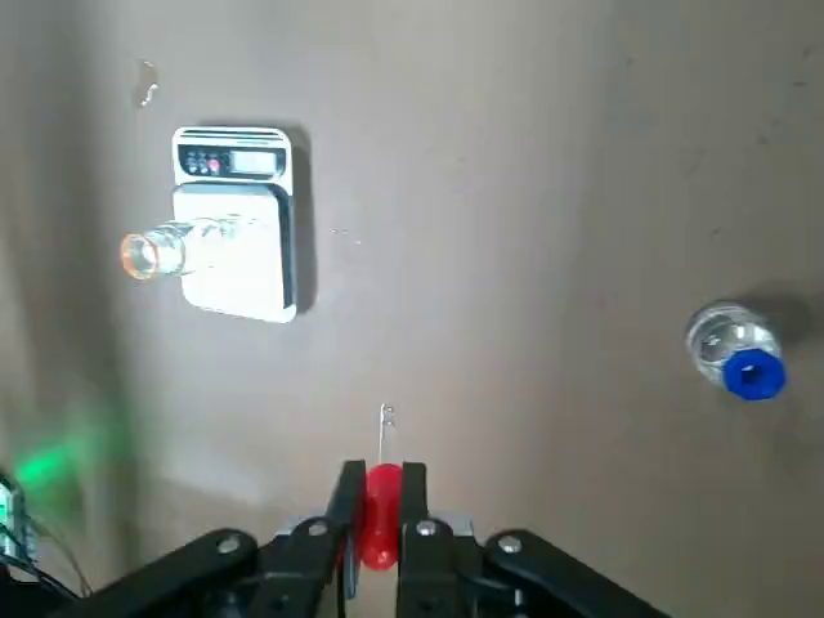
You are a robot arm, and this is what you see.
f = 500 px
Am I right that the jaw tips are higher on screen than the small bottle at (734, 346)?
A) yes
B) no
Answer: B
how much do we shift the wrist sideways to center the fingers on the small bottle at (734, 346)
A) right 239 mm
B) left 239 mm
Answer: A
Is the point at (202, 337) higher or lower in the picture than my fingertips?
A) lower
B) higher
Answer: B
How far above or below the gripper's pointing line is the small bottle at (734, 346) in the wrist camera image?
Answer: Up 5 mm
